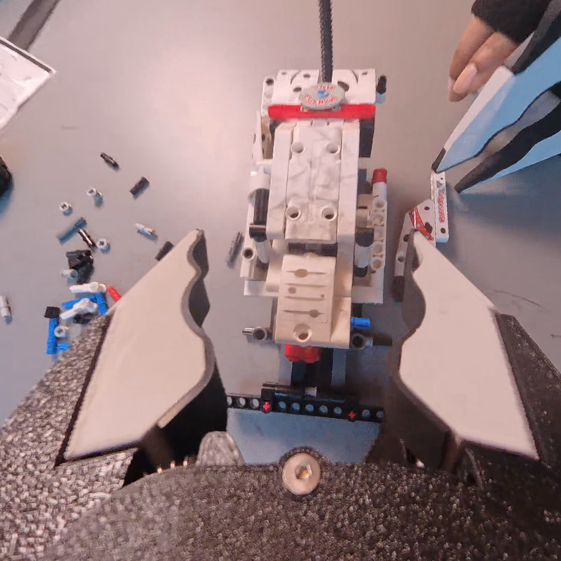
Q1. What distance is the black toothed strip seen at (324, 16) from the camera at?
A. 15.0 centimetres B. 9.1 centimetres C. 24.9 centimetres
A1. A

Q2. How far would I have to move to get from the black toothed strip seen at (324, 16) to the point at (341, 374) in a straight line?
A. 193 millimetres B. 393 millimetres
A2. A

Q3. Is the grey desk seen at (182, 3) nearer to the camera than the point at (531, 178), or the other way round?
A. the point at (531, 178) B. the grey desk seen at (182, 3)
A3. A

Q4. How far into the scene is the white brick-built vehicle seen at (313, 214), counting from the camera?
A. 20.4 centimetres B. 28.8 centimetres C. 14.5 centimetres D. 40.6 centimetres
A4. C

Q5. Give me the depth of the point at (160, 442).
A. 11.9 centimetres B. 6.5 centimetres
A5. B

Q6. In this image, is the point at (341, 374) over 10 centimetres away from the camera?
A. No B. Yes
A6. B

